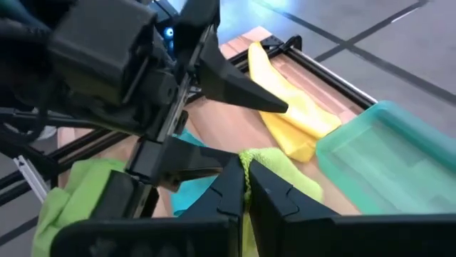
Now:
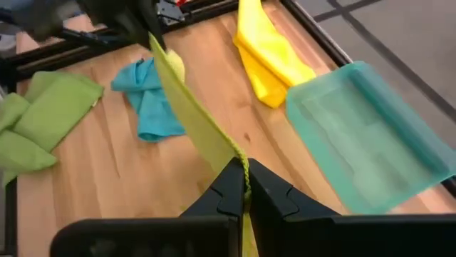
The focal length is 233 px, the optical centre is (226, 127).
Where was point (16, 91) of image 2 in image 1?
[57, 184]
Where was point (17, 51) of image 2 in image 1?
[58, 146]
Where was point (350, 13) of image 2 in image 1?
[355, 45]
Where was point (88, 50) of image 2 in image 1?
[118, 134]
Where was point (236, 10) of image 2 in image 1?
[247, 72]
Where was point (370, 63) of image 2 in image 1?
[390, 88]
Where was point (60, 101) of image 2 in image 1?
[96, 188]
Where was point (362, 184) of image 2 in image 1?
hidden
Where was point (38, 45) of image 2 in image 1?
[75, 136]
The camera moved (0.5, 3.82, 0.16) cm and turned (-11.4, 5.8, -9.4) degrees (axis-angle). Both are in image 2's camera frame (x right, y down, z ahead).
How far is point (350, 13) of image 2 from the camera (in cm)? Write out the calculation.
Match in image 1: (355, 45)
Lens distortion: small
Corrected for the turn = (355, 45) rotated by (11.4, -5.8, 9.4) degrees = (351, 17)
Parallax in y = 17 - 13 = 4 px, too small to triangulate
Depth by eye ≈ 194.5 cm
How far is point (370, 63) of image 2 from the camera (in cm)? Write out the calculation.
Match in image 1: (390, 88)
Lens distortion: small
Corrected for the turn = (390, 88) rotated by (11.4, -5.8, 9.4) degrees = (370, 68)
Parallax in y = 68 - 63 = 5 px, too small to triangulate
Depth by eye ≈ 168.6 cm
